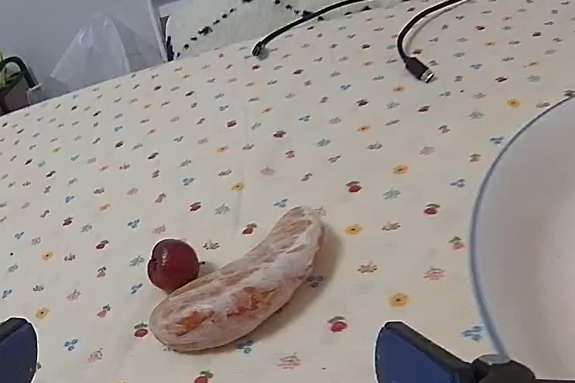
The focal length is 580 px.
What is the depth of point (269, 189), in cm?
30.8
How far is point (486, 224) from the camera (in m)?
0.18
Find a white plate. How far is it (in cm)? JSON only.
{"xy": [566, 156], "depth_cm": 20.3}
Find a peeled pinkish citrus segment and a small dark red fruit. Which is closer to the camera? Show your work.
Peeled pinkish citrus segment: pixel (242, 288), depth ~ 22.1 cm
Small dark red fruit: pixel (171, 262), depth ~ 25.7 cm
Compare the depths: 22.1 < 25.7
Closer: peeled pinkish citrus segment
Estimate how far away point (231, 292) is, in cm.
22.1
